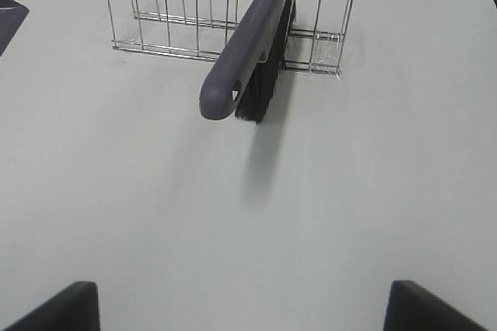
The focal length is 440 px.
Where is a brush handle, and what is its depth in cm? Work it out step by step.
Position in the image: (248, 44)
Edges: (224, 47), (254, 65)
Span in pixels = √((254 − 224)² + (65 − 47)²) = 35 px
Physical span ≈ 2.8 cm
Depth = focal length × physical span / span in pixels = 440 × 2.8 / 35 = 35.2 cm
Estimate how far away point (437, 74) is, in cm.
57.4
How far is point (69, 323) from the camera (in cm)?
9.9
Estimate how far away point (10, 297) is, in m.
0.361
